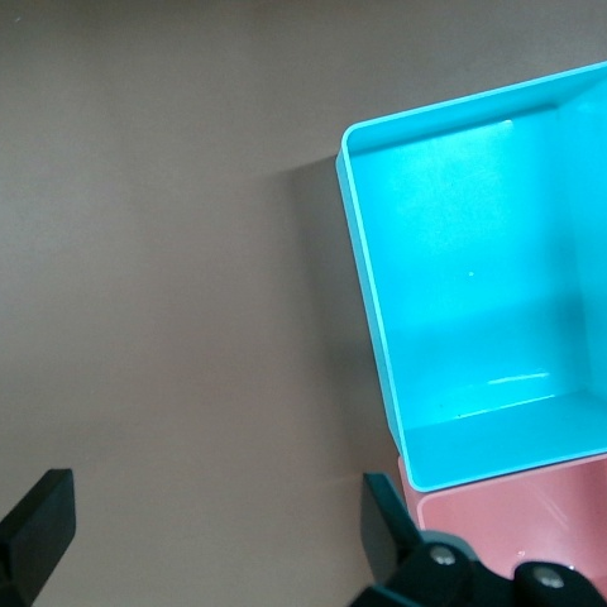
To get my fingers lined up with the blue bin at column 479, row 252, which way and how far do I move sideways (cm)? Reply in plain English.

The side-to-side move that centers the gripper on the blue bin at column 479, row 252 is 24.3 cm to the right.

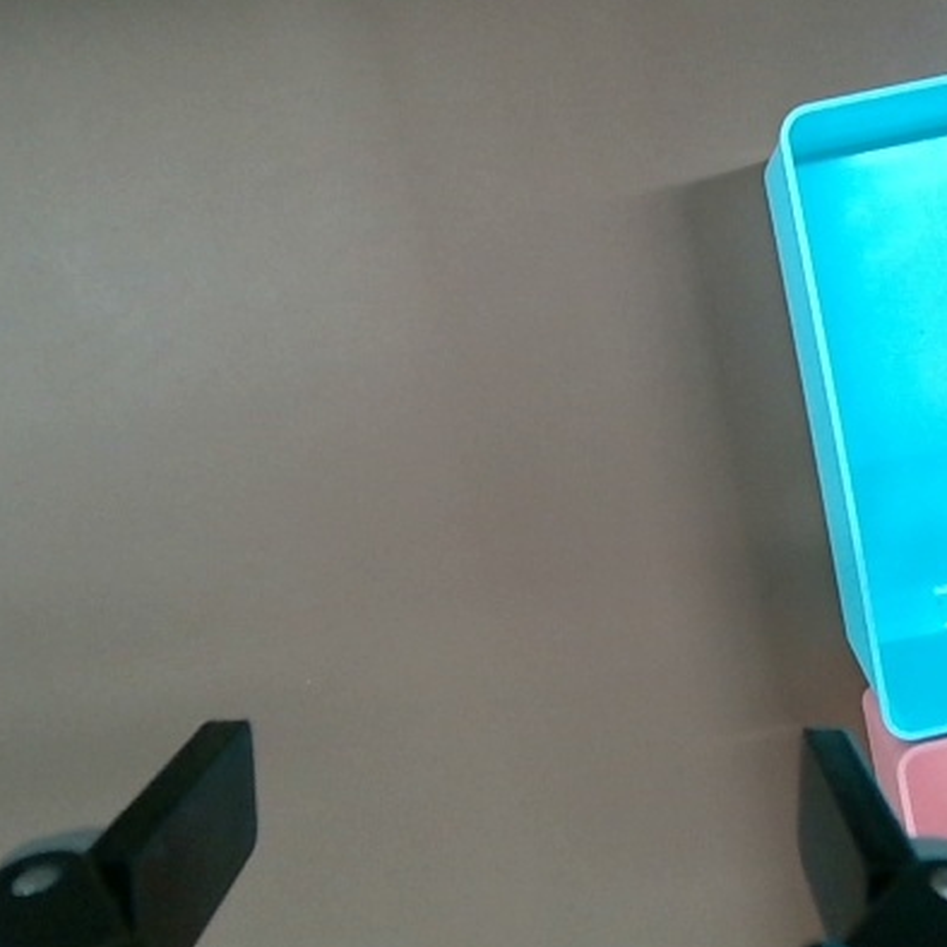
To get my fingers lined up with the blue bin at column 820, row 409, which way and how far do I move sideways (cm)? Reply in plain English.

The side-to-side move that centers the gripper on the blue bin at column 820, row 409 is 13.2 cm to the right.

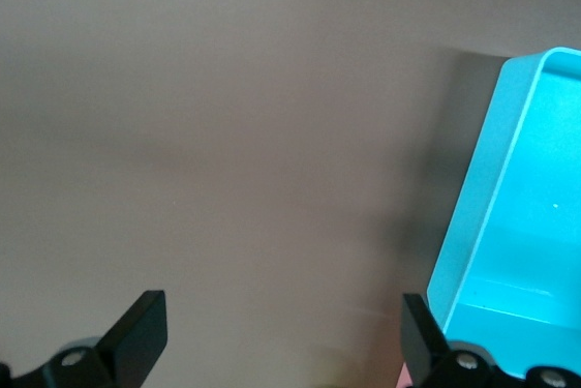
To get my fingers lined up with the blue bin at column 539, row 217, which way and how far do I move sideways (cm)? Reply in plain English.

The side-to-side move that centers the gripper on the blue bin at column 539, row 217 is 28.1 cm to the right.

